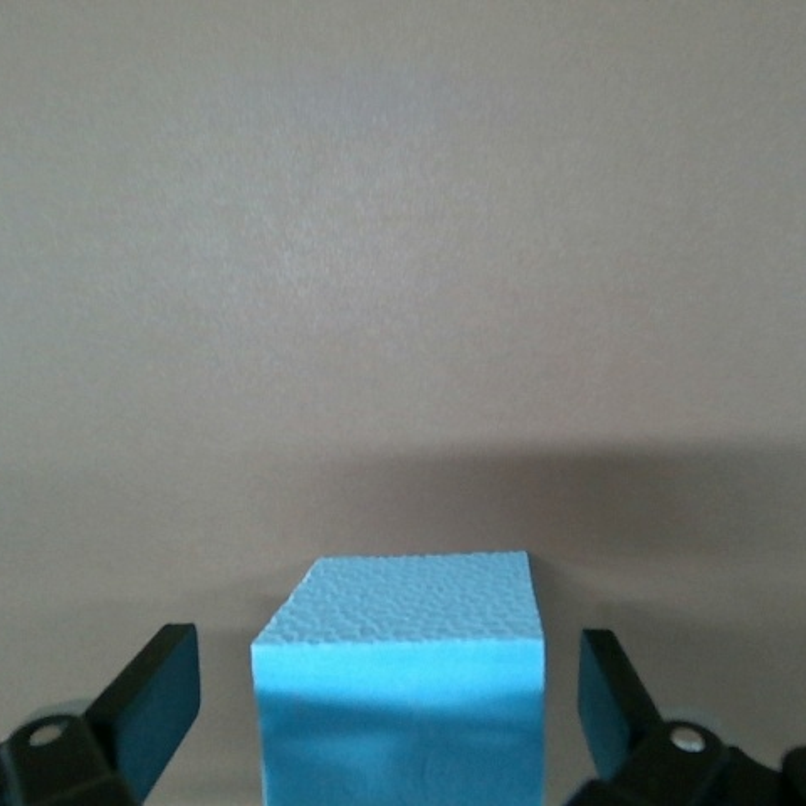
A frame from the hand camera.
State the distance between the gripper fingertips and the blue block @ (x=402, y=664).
3.9 centimetres
